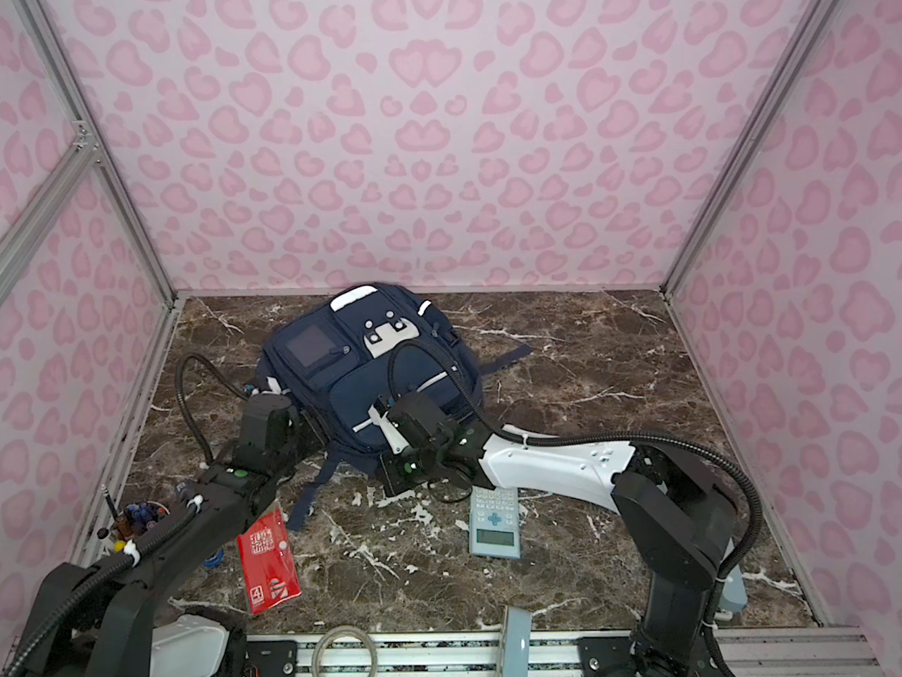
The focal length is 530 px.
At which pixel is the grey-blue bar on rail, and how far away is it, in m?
(518, 621), 0.756 m
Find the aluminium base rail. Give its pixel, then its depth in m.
(412, 667), 0.761 m
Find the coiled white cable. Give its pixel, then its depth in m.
(315, 657), 0.739 m
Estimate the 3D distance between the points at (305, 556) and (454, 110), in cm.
81.2
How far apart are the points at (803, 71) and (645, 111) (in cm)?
23.3
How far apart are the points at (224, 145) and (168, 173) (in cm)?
13.8
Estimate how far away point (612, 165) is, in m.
1.027
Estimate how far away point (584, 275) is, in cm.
124.6
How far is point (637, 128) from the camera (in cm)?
97.4
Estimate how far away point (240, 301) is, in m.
1.224
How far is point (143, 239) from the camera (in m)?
1.121
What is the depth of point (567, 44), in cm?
87.1
